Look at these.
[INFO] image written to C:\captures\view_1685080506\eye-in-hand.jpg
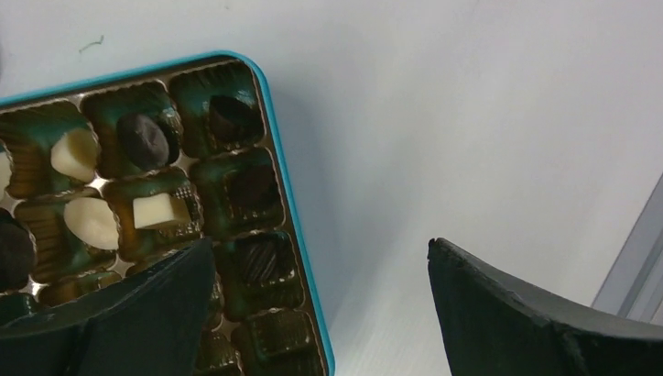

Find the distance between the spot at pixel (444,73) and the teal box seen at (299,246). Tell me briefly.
Approximately 0.150 meters.
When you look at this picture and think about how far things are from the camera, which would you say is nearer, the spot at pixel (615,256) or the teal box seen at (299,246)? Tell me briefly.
Closer: the teal box seen at (299,246)
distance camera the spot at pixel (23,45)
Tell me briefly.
It's roughly 0.233 meters from the lens.
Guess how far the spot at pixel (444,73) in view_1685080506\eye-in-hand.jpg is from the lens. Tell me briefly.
The spot at pixel (444,73) in view_1685080506\eye-in-hand.jpg sits about 0.260 meters away.
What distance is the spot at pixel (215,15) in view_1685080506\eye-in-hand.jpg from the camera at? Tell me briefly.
Approximately 0.245 meters.
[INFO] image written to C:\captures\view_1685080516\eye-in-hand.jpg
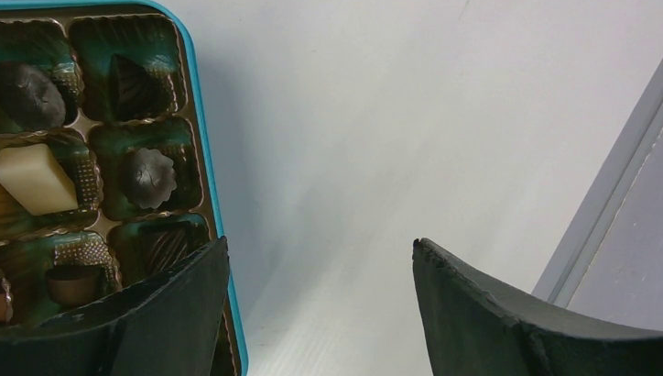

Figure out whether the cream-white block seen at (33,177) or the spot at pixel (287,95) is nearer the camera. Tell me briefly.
The cream-white block seen at (33,177) is nearer the lens.
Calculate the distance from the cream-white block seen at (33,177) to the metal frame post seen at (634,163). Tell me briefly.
The distance is about 0.446 meters.
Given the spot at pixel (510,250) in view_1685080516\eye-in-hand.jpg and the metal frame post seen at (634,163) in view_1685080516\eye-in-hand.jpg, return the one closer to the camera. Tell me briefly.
The spot at pixel (510,250) in view_1685080516\eye-in-hand.jpg.
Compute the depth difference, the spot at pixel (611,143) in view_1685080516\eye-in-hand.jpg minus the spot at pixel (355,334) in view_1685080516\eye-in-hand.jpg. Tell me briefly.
0.070 meters.
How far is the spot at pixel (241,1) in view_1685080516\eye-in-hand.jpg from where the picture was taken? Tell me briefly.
The camera is 0.231 meters from the spot at pixel (241,1) in view_1685080516\eye-in-hand.jpg.
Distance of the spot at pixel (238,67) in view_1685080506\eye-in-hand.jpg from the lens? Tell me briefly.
I'd estimate 0.198 meters.
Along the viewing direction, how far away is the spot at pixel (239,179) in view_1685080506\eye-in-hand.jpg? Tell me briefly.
0.216 meters, roughly.
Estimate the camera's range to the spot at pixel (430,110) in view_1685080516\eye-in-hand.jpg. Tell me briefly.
0.272 meters, roughly.
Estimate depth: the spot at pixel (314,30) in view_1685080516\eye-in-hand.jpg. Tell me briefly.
Around 0.246 meters.
